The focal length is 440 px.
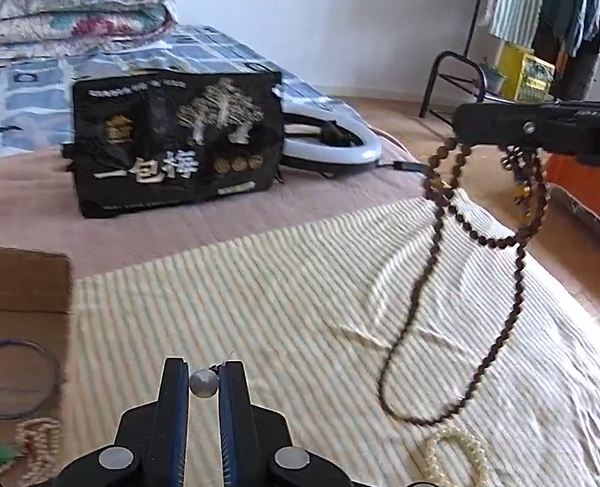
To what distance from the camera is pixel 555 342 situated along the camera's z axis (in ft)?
1.41

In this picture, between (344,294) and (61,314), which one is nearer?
(61,314)

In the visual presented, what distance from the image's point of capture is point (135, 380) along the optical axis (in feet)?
0.92

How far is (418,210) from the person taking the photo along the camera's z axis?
22.35 inches

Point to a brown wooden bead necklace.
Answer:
(452, 283)

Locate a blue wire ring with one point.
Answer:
(15,379)

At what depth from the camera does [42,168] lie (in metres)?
0.46

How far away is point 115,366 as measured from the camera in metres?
0.28

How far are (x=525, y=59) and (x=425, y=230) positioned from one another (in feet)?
6.40

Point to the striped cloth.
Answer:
[269, 297]

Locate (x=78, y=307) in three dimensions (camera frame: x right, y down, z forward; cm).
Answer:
(-17.7, 5.2, 31.7)

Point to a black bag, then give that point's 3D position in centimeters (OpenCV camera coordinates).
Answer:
(172, 150), at (-13.0, -9.8, 43.4)

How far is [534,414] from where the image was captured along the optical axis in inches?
13.42

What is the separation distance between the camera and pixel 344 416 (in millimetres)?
301

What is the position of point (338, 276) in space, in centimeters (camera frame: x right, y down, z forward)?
(3.8, 3.2, 42.5)

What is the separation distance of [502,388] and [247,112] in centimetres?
38.2

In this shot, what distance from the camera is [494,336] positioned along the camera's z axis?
1.350 feet

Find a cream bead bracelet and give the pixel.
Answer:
[455,463]

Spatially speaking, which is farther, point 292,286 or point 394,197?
point 394,197

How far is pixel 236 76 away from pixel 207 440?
350 mm

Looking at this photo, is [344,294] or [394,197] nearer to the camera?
[344,294]

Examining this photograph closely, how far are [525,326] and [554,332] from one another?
0.05m

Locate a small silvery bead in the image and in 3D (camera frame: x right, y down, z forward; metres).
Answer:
(202, 382), at (-0.027, 0.040, 0.119)
